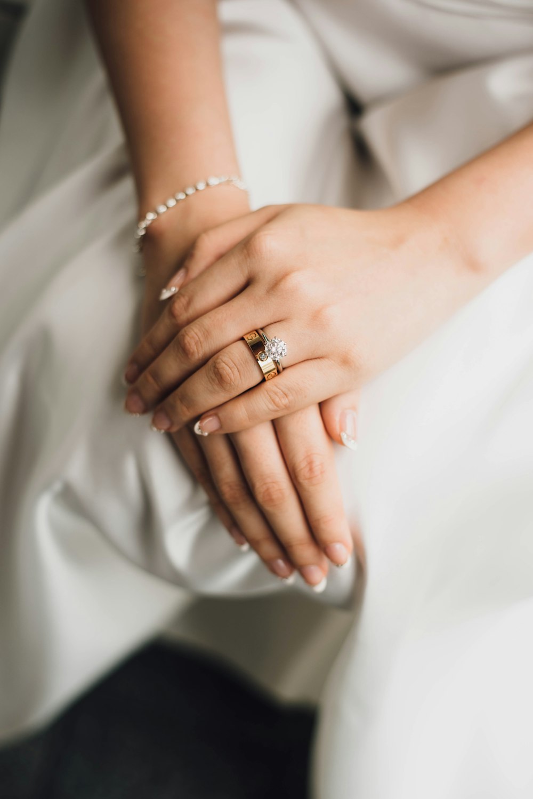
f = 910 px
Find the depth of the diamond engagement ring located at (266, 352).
It's 348 millimeters away.
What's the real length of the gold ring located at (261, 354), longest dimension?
That's around 19 millimeters.
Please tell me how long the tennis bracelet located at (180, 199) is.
Maybe 52 millimeters.
